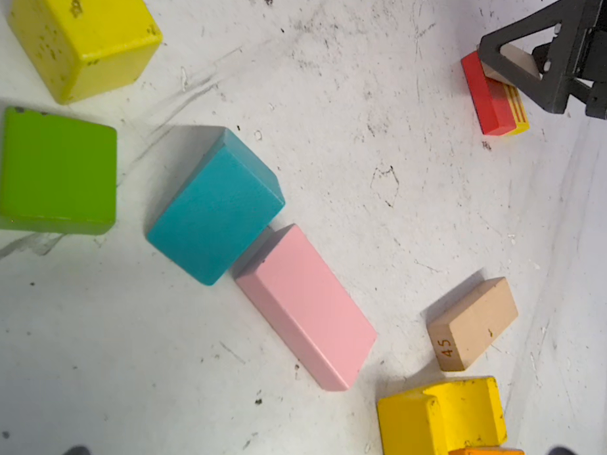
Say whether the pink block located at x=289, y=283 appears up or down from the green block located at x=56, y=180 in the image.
down
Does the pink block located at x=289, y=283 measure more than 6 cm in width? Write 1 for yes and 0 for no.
0
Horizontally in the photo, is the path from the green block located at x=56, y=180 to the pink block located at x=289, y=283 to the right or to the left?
right
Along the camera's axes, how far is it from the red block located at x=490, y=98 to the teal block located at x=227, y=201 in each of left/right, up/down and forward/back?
16.0 cm to the left / 8.1 cm down / 18.1 cm back
